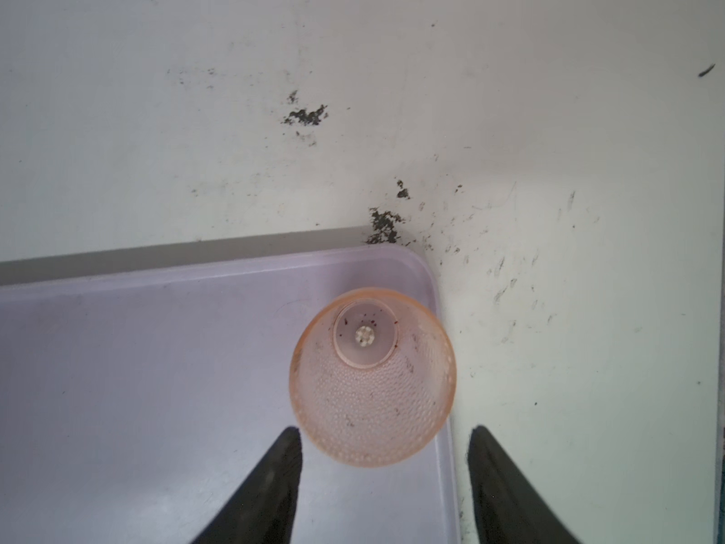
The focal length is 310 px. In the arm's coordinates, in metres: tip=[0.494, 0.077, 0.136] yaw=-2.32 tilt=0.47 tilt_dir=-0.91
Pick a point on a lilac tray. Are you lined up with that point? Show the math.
Lilac tray: at (121, 378)
Spot straight below the gripper: (369, 344)
Offset right in the image: about -0.157 m
Offset up in the image: about -0.016 m
Image right, in the arm's axes = (cos(yaw), sin(yaw)) = (cos(-2.32), sin(-2.32)) = (-0.681, -0.732)
Image up, in the arm's axes = (-sin(yaw), cos(yaw)) = (0.732, -0.681)
Move = offset right * image right + offset up * image up = -0.157 * (-0.681, -0.732) + (-0.016) * (0.732, -0.681) = (0.095, 0.126) m
Target = tip + move = (0.494, 0.077) + (0.095, 0.126) = (0.589, 0.203) m
Distance to move = sqrt(0.095^2 + 0.126^2) = 0.158 m
Lined up (within 0.02 m)? 0.158 >= 0.02, so no
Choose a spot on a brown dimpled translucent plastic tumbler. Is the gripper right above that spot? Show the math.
Brown dimpled translucent plastic tumbler: at (371, 375)
Spot straight below the gripper: (369, 344)
Offset right in the image: about 0.001 m
Offset up in the image: about -0.018 m
Image right, in the arm's axes = (cos(yaw), sin(yaw)) = (cos(-2.32), sin(-2.32)) = (-0.681, -0.732)
Image up, in the arm's axes = (-sin(yaw), cos(yaw)) = (0.732, -0.681)
Move = offset right * image right + offset up * image up = 0.001 * (-0.681, -0.732) + (-0.018) * (0.732, -0.681) = (-0.014, 0.012) m
Target = tip + move = (0.494, 0.077) + (-0.014, 0.012) = (0.480, 0.089) m
Distance to move = sqrt((-0.014)^2 + 0.012^2) = 0.018 m
Lined up (within 0.02 m)? 0.018 < 0.02, so yes
